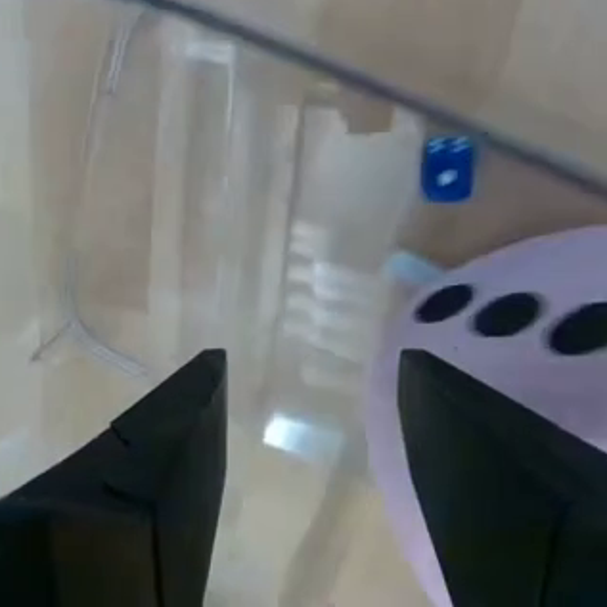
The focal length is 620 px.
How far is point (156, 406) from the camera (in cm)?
8.1
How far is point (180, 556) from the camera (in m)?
0.072
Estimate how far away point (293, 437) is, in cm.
23.6
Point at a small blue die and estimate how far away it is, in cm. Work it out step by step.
Pixel: (449, 148)
Endpoints: (448, 136), (448, 202)
Apparent size = 202 - 136 = 66 px
Real size: about 1.8 cm
Distance from the camera = focal length * real size / apparent size = 620 * 1.8 / 66 = 16.9 cm
